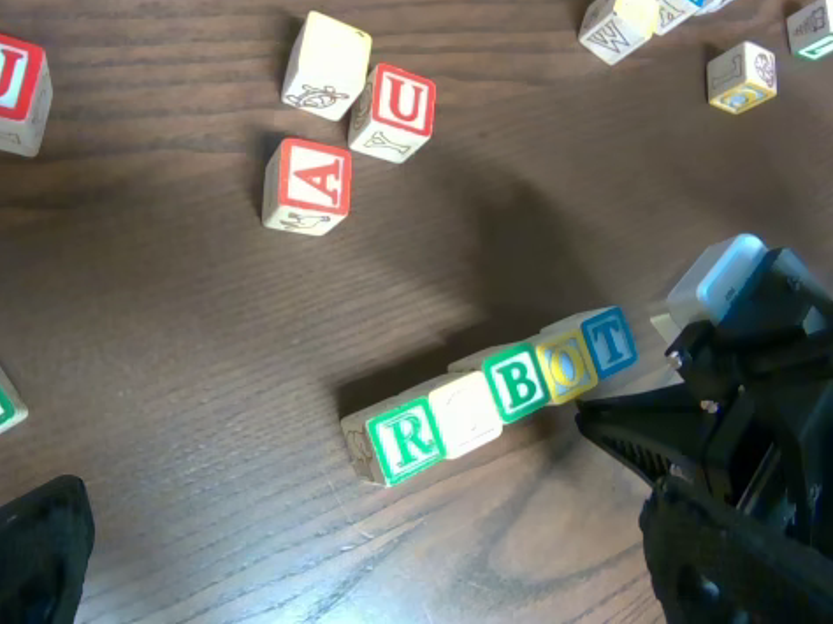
From the camera's view, which side of the yellow cube at (742, 69) faces away from the pale-topped wooden cube at (329, 60), right or left, so a sideways reach there won't hit the pale-topped wooden cube at (329, 60)?
A. right
B. left
A.
If the camera image were flipped horizontally, on which side of the pale-topped wooden cube at (329, 60) would the yellow cube at (742, 69) appear, left or right?
A. right
B. left
B.
Moving straight at a fixed speed, which of the pale-topped wooden cube at (329, 60) or the yellow cube at (742, 69) would take the camera more seconds to touch?
A. the yellow cube
B. the pale-topped wooden cube
A.
